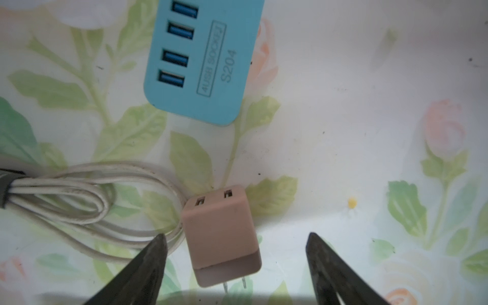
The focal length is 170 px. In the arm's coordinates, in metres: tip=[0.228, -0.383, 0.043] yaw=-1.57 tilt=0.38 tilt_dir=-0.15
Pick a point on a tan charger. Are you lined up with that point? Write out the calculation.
Tan charger: pixel (220, 232)
Going straight down, the gripper lands at: (238, 237)
Gap right in the picture ≈ -0.010 m
Gap up in the picture ≈ 0.003 m
Picture right, in the arm's axes = (cos(yaw), sin(yaw)) = (cos(-1.57), sin(-1.57)) = (0.001, -1.000)
Picture up, in the arm's axes = (-sin(yaw), cos(yaw)) = (1.000, 0.001)
Move = gap right * picture right + gap up * picture up = -0.010 * (0.001, -1.000) + 0.003 * (1.000, 0.001) = (0.003, 0.010) m
New position = tip + move = (0.228, -0.383) + (0.003, 0.010) = (0.231, -0.373) m
Length of the move = sqrt(0.003^2 + 0.010^2) = 0.010 m
Lined up (within 0.02 m)? 0.010 < 0.02, so yes
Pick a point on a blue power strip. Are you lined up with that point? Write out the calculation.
Blue power strip: pixel (203, 60)
Going straight down, the gripper lands at: (238, 237)
Gap right in the picture ≈ -0.017 m
Gap up in the picture ≈ 0.092 m
Picture right, in the arm's axes = (cos(yaw), sin(yaw)) = (cos(-1.57), sin(-1.57)) = (0.001, -1.000)
Picture up, in the arm's axes = (-sin(yaw), cos(yaw)) = (1.000, 0.001)
Move = gap right * picture right + gap up * picture up = -0.017 * (0.001, -1.000) + 0.092 * (1.000, 0.001) = (0.092, 0.017) m
New position = tip + move = (0.228, -0.383) + (0.092, 0.017) = (0.320, -0.366) m
Length of the move = sqrt(0.092^2 + 0.017^2) = 0.094 m
Lined up (within 0.02 m)? 0.094 >= 0.02, so no
